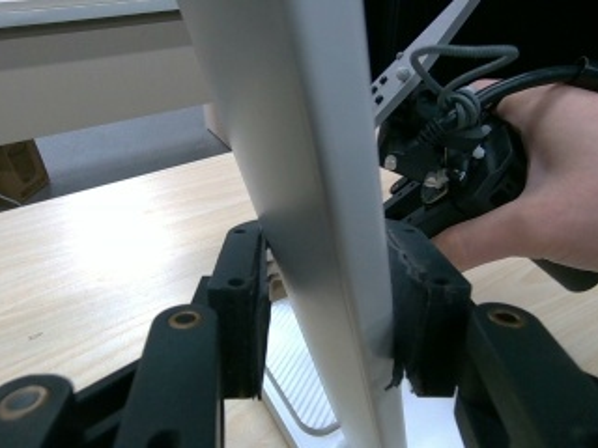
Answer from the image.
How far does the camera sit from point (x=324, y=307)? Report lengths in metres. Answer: Estimated at 0.081 metres.
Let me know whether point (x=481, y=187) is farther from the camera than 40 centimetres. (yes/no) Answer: No
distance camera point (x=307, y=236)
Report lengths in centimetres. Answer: Estimated at 7.1 centimetres.
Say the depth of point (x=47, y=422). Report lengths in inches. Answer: About 1.9 inches.
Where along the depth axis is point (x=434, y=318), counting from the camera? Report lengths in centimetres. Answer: That's 7.5 centimetres.
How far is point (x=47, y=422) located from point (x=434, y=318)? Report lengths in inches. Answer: roughly 2.5 inches
